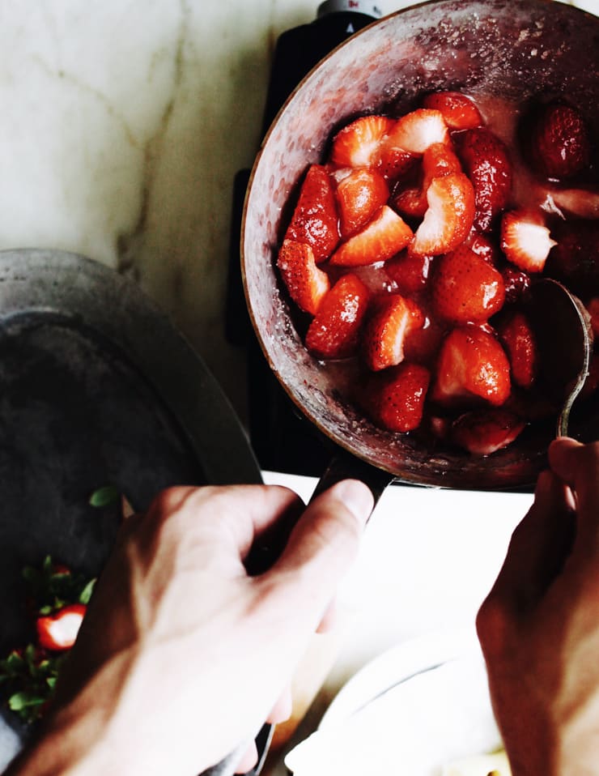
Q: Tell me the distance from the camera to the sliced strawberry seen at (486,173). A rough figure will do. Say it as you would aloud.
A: Eighteen inches.
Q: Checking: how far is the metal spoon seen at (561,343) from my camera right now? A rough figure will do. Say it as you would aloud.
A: Eighteen inches.
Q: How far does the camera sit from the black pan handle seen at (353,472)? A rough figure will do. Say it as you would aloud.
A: Sixteen inches.
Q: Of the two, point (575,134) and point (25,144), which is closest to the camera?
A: Point (575,134).
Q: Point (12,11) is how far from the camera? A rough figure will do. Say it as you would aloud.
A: Twenty-one inches.
